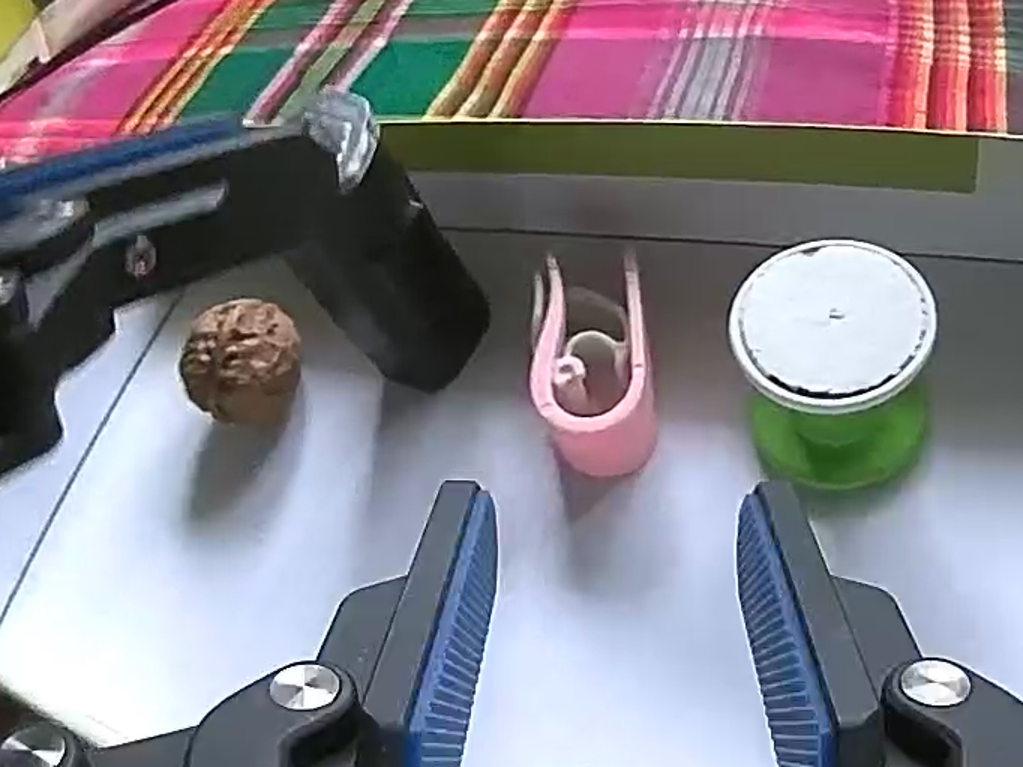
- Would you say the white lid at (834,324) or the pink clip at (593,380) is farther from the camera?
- the pink clip
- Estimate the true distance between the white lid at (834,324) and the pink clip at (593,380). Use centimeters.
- around 5.1 cm
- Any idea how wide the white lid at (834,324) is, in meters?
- around 0.034 m
